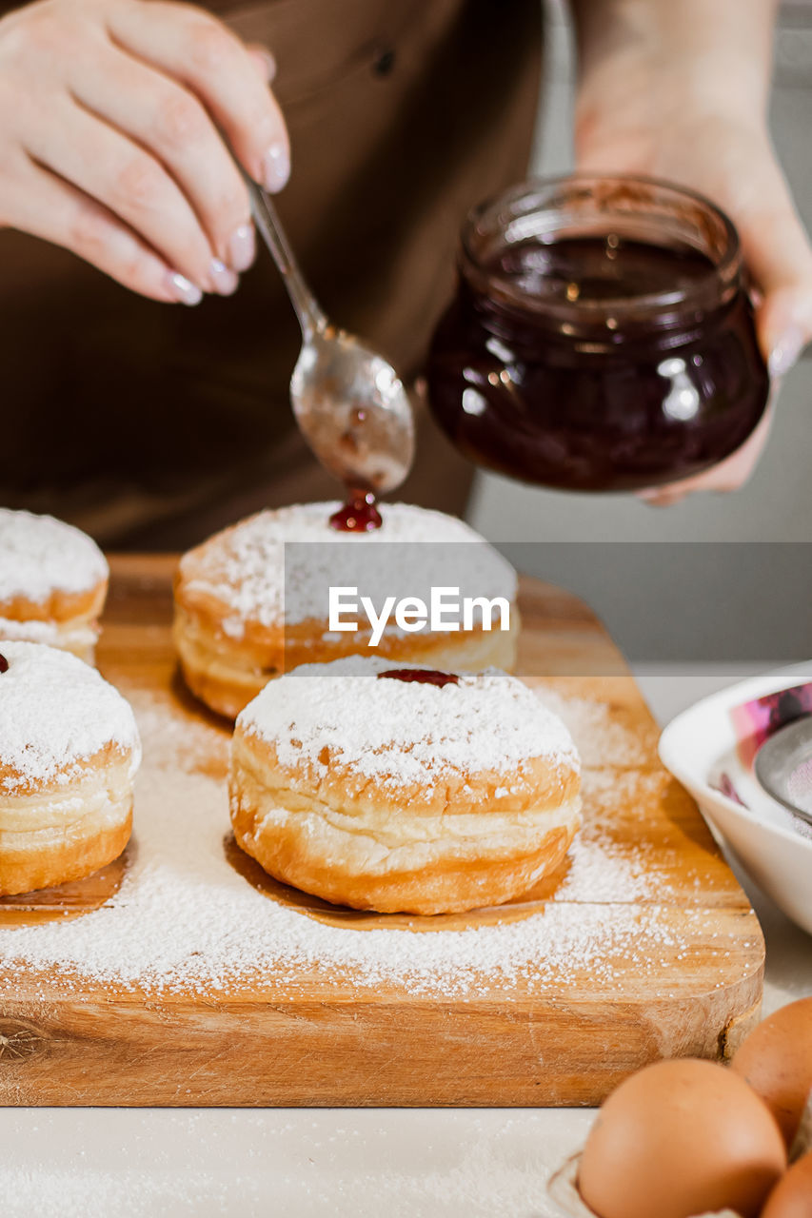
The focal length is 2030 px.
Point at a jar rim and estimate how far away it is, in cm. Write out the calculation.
Location: (604, 201)
Edges: (465, 225), (741, 252)
Size in the image = √((741 - 465)² + (252 - 225)²) = 277 px
Physical size ≈ 8.0 cm
Distance = focal length × physical size / size in the image = 2030 × 8.0 / 277 = 58.6 cm
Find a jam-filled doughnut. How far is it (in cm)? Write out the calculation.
Location: (403, 786)
Edges: (231, 771), (578, 800)
Size in the image = √((578 - 231)² + (800 - 771)²) = 348 px
Physical size ≈ 9.1 cm
Distance = focal length × physical size / size in the image = 2030 × 9.1 / 348 = 53.1 cm
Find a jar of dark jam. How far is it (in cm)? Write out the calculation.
Location: (598, 336)
Edges: (432, 348), (754, 326)
Size in the image = √((754 - 432)² + (348 - 326)²) = 323 px
Physical size ≈ 9.0 cm
Distance = focal length × physical size / size in the image = 2030 × 9.0 / 323 = 56.6 cm
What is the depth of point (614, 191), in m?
0.605
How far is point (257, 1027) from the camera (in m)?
0.497
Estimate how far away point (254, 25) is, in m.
0.718
